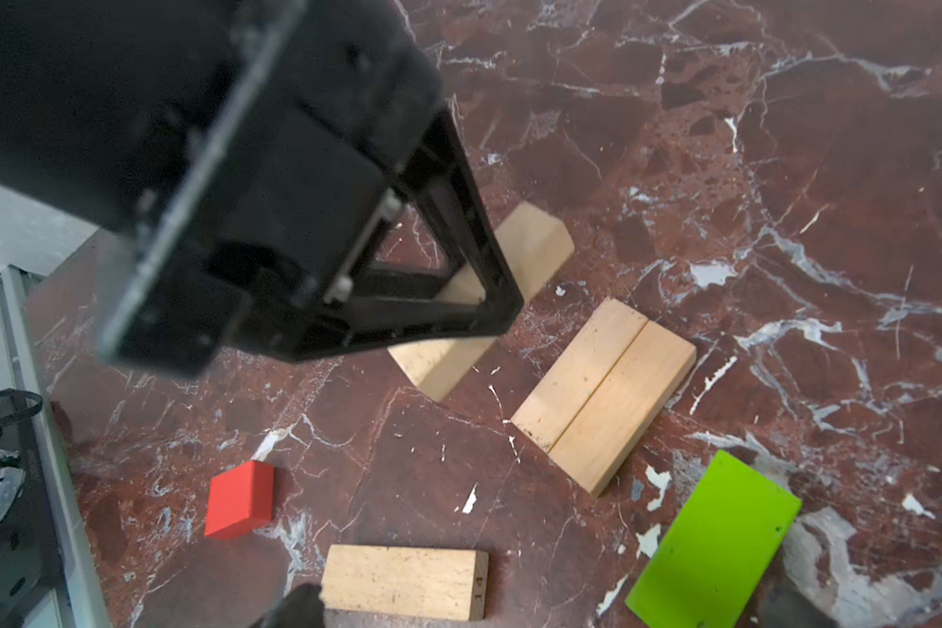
The depth of the green bar is 6 inches.
Measured in 3D, the distance from the green bar @ <695, 585> to the red block @ <238, 509> is 9 inches.
